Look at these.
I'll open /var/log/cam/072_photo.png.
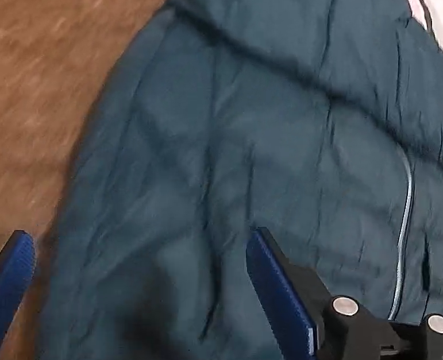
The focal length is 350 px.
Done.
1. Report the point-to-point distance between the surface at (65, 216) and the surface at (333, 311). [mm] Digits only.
123
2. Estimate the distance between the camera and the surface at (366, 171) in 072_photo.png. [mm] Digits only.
247
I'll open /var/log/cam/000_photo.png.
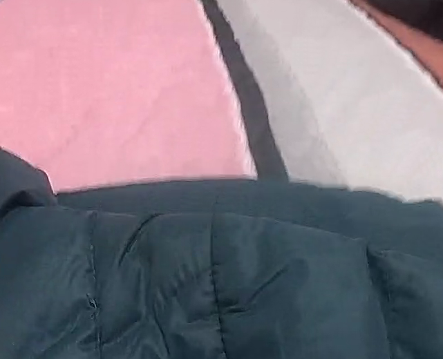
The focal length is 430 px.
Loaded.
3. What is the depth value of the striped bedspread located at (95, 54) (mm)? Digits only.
439
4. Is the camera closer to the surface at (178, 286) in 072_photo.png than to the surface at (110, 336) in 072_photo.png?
no
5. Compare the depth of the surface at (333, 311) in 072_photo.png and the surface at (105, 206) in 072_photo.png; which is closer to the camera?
surface at (333, 311) in 072_photo.png
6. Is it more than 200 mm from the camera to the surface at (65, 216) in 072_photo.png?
no
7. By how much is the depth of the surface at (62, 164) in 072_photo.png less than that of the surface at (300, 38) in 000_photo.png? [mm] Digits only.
364
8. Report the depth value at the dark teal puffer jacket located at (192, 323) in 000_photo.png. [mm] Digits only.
127
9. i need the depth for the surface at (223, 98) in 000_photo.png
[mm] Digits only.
400
